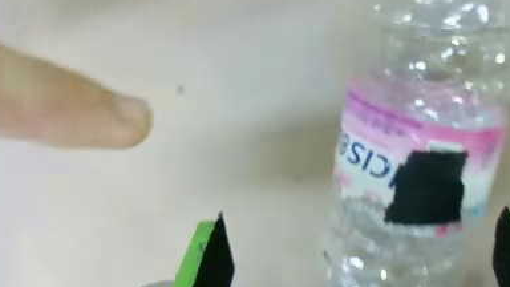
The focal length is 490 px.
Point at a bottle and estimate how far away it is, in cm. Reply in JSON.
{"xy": [429, 181], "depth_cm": 13.6}
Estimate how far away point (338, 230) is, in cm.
16.3
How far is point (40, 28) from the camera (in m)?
0.195
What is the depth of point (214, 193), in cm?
20.4
